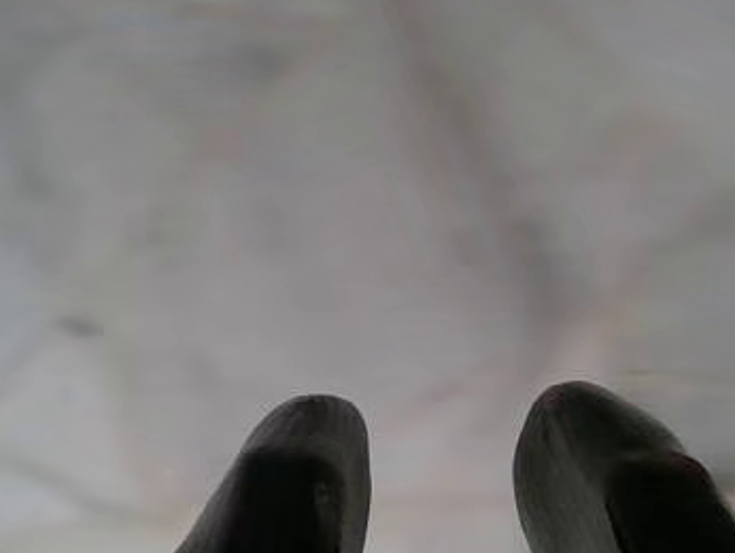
Prompt: Find the depth of the point at column 128, row 186. [mm] No need to be exact.
Response: 822mm

Prompt: How far is the point at column 43, row 513 from me, looking through this camera in mm? No need to be exact.
Response: 786mm

Prompt: distance from camera to the point at column 572, row 407 in mm? No need to be exact.
Response: 88mm

Prompt: What's the distance from my viewpoint to the point at column 733, row 237 in mm? No need to be exact.
Response: 774mm

